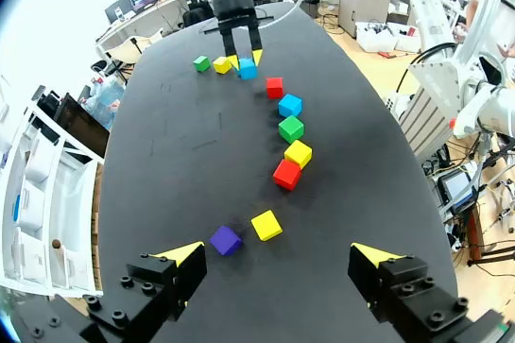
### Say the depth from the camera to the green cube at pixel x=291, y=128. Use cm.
31.2 cm.

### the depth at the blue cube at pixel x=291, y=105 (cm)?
33.1 cm.

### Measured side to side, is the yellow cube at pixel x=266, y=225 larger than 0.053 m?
No.

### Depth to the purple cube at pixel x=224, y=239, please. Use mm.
254 mm.

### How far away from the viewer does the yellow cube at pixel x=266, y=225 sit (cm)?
25.8 cm.

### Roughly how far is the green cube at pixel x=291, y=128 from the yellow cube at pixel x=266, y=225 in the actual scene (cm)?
15.5 cm.

